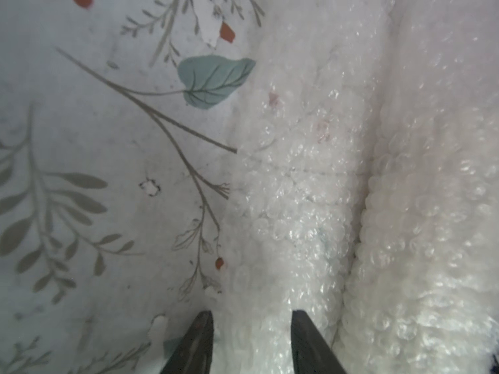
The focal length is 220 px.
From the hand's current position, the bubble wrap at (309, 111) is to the right.
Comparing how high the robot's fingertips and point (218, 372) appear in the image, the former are higher.
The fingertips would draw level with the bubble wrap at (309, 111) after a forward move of 51 millimetres.
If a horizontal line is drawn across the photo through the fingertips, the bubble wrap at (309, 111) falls above it.
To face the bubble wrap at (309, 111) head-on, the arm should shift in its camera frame up.
